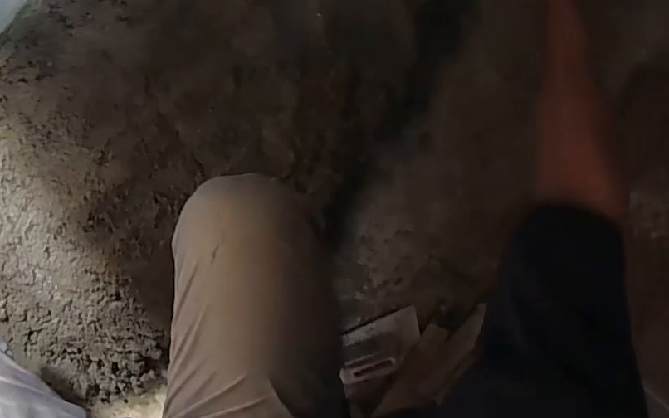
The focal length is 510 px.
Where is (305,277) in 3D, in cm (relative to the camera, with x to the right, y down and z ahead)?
(-2.4, 5.9, 44.1)

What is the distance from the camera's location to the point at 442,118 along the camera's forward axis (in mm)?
754

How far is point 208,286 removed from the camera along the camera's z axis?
423 millimetres

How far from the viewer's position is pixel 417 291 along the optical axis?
810mm

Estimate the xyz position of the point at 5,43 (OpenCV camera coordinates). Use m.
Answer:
(-0.396, -0.205, 0.506)

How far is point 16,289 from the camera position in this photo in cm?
61.1

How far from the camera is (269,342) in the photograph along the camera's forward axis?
1.367ft

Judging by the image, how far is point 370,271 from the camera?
787mm

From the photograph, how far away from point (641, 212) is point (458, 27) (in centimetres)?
38.4

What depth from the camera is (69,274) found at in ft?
2.060

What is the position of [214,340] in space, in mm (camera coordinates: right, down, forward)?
(-100, 115, 425)

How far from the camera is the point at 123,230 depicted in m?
0.631

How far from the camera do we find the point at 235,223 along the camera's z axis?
414 millimetres
